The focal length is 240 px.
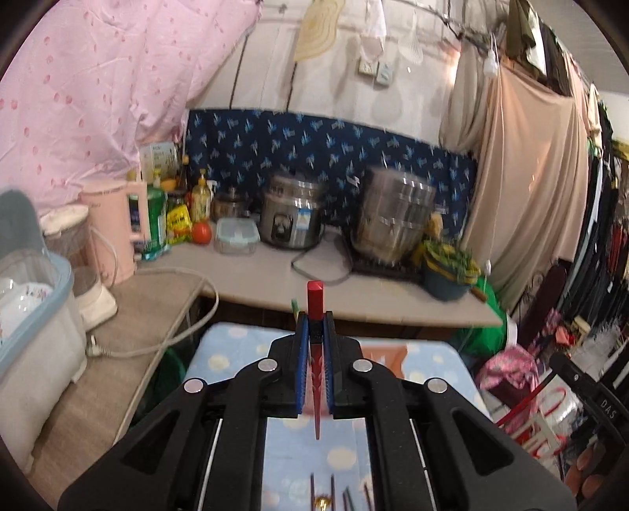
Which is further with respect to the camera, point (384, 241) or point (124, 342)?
point (384, 241)

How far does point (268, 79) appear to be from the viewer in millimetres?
927

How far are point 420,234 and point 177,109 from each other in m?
1.099

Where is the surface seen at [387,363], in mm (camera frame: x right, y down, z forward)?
(133, 203, 404)

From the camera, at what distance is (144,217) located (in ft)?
1.591

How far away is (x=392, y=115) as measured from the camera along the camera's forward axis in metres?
1.028

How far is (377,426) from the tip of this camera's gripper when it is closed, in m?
0.084

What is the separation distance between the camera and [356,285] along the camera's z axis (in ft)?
2.548

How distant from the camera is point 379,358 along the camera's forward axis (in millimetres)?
394

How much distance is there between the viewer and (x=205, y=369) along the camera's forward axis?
420 millimetres

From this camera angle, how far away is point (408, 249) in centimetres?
82.3

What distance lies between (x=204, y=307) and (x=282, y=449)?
0.505m

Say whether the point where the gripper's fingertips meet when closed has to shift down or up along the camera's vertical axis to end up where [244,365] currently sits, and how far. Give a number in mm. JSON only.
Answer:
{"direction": "down", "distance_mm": 199}

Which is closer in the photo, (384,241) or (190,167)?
(384,241)

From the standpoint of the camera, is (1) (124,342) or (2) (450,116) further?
(2) (450,116)

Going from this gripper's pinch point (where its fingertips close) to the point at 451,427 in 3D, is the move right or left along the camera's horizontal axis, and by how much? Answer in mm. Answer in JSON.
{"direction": "right", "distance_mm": 35}

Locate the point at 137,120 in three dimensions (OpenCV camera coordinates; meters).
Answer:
(-0.634, -0.479, 0.586)

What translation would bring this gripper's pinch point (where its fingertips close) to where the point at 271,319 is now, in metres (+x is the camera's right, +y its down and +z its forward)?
(-0.126, 0.154, 0.547)

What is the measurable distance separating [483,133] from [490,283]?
34.29 inches

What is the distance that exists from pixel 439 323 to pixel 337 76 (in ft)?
3.769

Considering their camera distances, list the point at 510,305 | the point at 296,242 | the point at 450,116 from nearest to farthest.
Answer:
the point at 296,242 < the point at 450,116 < the point at 510,305

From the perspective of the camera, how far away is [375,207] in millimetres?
774

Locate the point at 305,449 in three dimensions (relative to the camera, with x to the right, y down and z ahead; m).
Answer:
(-0.017, 0.327, 0.309)

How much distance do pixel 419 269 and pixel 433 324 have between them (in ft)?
0.843

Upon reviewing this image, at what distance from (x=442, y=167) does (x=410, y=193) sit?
1.638 ft

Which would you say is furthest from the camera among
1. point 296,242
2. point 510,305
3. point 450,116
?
point 510,305

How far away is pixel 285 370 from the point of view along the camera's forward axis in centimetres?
7.7
